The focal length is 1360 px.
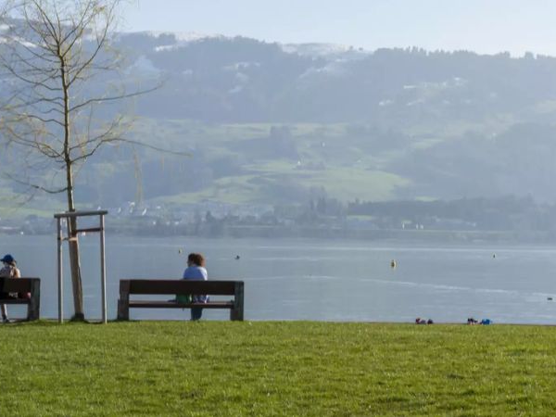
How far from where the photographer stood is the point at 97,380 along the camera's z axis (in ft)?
52.9

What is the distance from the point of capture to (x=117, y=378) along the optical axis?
16.3 m

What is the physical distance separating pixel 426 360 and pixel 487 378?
1652 mm

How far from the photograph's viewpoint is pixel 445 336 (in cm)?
2000

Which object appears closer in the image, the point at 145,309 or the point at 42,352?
the point at 42,352

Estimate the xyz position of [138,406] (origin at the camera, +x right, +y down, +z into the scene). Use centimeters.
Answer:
(-151, 214, 1470)

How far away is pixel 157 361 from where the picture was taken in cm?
1743

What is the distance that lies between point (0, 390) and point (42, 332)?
5645 mm

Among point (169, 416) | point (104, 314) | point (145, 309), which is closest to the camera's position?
point (169, 416)

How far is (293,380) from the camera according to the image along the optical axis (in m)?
15.9

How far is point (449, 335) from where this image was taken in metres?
20.2

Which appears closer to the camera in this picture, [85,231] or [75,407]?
[75,407]

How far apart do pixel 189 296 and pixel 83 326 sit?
3476 mm

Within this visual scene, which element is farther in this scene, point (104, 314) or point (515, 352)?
point (104, 314)

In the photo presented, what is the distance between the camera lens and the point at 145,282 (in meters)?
24.8

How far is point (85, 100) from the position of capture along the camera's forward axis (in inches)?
1104

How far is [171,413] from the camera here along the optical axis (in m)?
14.3

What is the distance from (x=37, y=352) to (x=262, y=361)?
3.16m

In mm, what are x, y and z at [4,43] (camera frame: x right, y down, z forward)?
(-5619, -3395, 27839)

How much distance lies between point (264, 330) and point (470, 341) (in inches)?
141

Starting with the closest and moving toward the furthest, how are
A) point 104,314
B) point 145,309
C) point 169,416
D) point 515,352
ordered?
1. point 169,416
2. point 515,352
3. point 104,314
4. point 145,309

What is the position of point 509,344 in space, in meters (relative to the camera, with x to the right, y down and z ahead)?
(3.18, 1.87, 18.83)

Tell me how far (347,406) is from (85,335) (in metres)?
6.88
